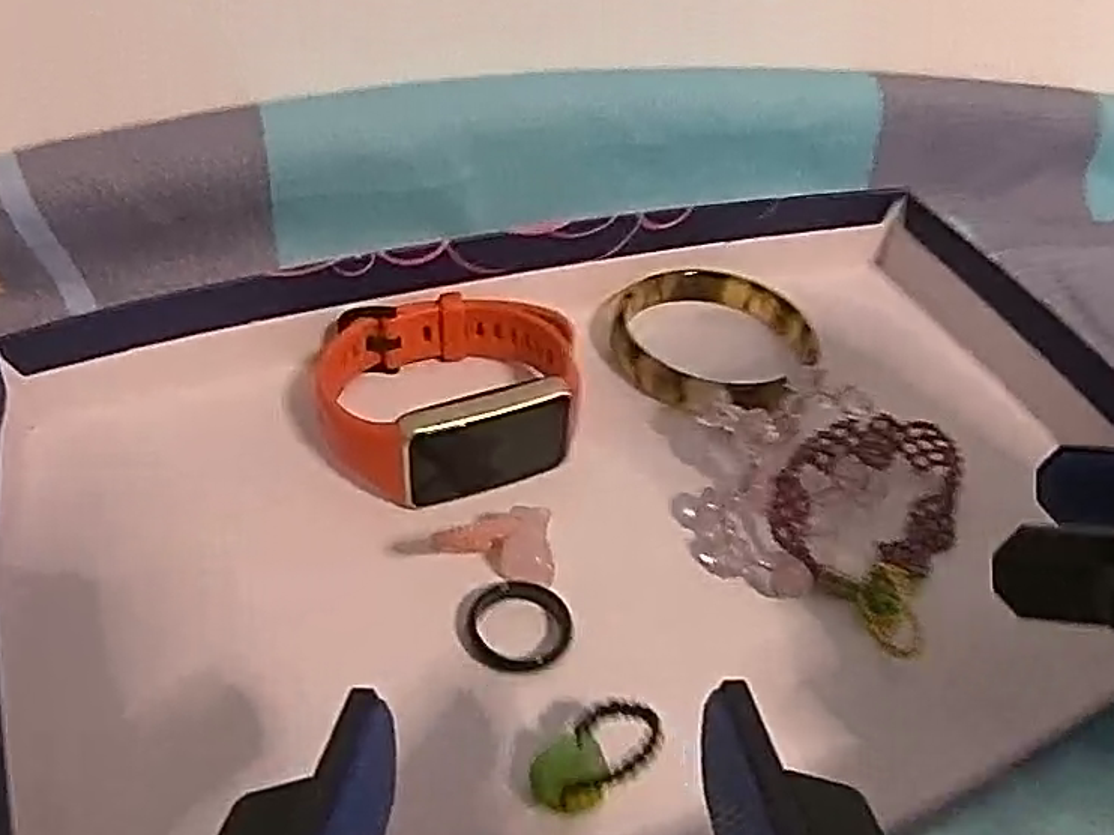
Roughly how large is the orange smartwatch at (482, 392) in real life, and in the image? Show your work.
True size ≈ 6.1 cm
Opposite edges: (318, 420), (577, 376)
Size in pixels = √((577 − 318)² + (420 − 376)²) = 263 px
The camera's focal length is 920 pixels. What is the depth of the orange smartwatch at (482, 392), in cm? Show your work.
Depth = focal length × true size / size in pixels = 920 × 6.1 / 263 = 21.3 cm
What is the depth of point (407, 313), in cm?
24.3
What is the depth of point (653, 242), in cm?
27.4
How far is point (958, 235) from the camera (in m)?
0.282
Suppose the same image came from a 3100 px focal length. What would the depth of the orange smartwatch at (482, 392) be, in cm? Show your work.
Depth = focal length × true size / size in pixels = 3100 × 6.1 / 263 = 71.9 cm
